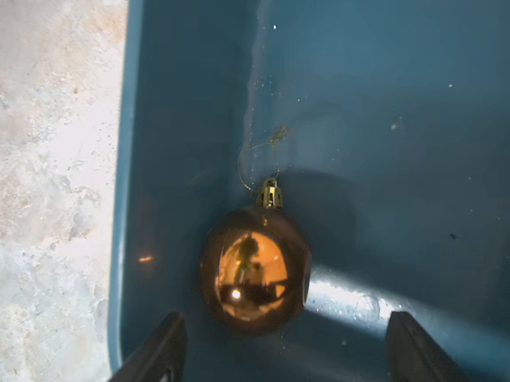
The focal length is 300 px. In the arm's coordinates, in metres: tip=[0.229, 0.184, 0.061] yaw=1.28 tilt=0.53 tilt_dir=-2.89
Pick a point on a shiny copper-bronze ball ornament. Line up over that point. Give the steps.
Shiny copper-bronze ball ornament: pixel (255, 257)
Where the gripper would land: (309, 283)
Gap right in the image ≈ -0.018 m
Gap up in the image ≈ 0.012 m
Image right, in the arm's axes = (cos(yaw), sin(yaw)) = (cos(1.28), sin(1.28)) = (0.287, 0.958)
Image up, in the arm's axes = (-sin(yaw), cos(yaw)) = (-0.958, 0.287)
Move = gap right * image right + gap up * image up = -0.018 * (0.287, 0.958) + 0.012 * (-0.958, 0.287) = (-0.017, -0.014) m
New position = tip + move = (0.229, 0.184) + (-0.017, -0.014) = (0.212, 0.170) m
Distance to move = sqrt((-0.017)^2 + (-0.014)^2) = 0.022 m
Lined up already (within 0.02 m)? 0.022 >= 0.02, so no
